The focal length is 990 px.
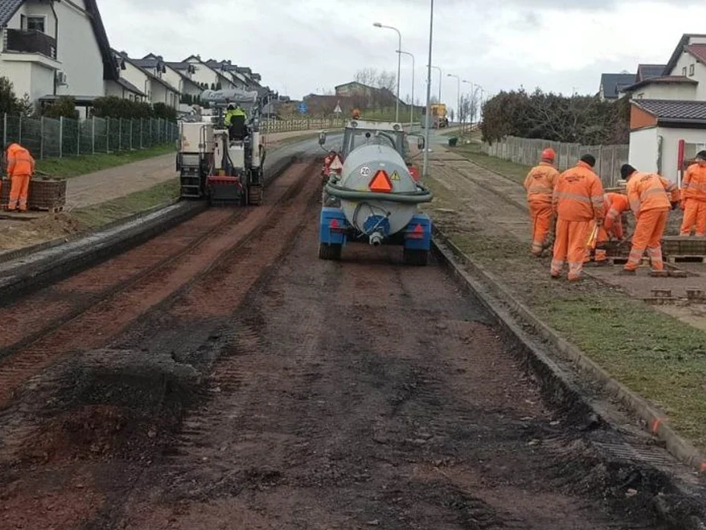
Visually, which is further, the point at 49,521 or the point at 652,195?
the point at 652,195

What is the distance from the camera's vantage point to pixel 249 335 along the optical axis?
10.1 meters

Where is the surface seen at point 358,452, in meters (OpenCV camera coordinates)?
(0.03, 1.20, 6.31)

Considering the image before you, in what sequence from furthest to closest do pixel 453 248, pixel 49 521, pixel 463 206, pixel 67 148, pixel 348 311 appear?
pixel 67 148 > pixel 463 206 > pixel 453 248 > pixel 348 311 > pixel 49 521

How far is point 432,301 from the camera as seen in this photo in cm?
1316

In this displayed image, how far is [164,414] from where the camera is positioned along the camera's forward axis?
271 inches

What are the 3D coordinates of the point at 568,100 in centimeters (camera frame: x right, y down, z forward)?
(1260, -965, 5803)

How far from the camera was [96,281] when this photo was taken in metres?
13.6

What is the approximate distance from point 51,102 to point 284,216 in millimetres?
21682

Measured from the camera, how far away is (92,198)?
83.3 feet

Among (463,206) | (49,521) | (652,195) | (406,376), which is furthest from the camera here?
(463,206)

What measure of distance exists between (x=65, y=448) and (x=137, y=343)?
3303 mm

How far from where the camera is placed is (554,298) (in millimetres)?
12178

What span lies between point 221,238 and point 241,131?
8529mm

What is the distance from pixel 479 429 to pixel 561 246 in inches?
290

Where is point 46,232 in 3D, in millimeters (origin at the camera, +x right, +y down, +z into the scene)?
(-5550, -597, 17736)

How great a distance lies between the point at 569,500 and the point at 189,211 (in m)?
20.2

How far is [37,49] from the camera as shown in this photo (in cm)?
4220

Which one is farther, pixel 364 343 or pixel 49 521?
pixel 364 343

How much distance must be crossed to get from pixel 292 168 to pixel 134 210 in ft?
66.1

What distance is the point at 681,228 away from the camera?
18317 mm

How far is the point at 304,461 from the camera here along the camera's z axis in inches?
240
